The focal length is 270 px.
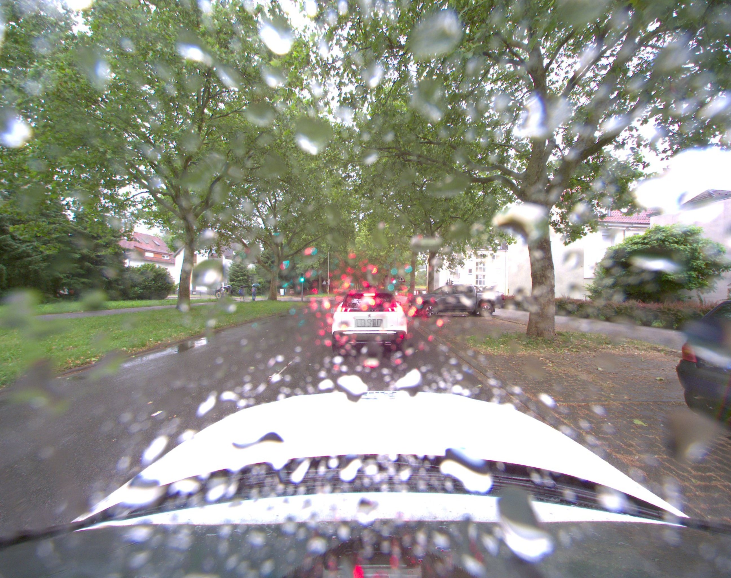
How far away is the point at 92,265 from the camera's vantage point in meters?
23.9

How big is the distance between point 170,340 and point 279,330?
325 cm

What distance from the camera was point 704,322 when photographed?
3.03m

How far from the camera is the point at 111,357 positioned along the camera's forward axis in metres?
5.97

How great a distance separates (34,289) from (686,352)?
111 ft

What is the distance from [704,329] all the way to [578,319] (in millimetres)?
11559

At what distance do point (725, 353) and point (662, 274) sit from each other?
522 inches

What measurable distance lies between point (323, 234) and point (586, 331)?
27400 millimetres

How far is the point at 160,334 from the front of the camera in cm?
796

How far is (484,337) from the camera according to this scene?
7.90 metres

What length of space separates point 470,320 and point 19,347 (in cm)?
1451

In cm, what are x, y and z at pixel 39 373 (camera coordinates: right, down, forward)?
(-576, 147, 476)

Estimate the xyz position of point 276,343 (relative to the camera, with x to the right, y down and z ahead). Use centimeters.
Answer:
(-268, 156, 778)

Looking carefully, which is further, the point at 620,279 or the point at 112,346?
the point at 620,279

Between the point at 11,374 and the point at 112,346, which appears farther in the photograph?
the point at 112,346

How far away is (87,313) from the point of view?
13.1 meters

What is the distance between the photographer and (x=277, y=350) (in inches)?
271

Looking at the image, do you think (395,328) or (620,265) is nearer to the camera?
(395,328)

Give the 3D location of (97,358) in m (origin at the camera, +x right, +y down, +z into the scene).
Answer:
(-5.73, 1.48, 5.73)

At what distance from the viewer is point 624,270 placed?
44.4ft

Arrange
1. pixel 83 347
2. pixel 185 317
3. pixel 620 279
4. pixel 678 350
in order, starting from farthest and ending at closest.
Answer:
1. pixel 620 279
2. pixel 185 317
3. pixel 83 347
4. pixel 678 350

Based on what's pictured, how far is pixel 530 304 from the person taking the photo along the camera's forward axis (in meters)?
7.47

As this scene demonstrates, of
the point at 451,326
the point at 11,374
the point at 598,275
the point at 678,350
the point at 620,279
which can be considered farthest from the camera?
the point at 598,275
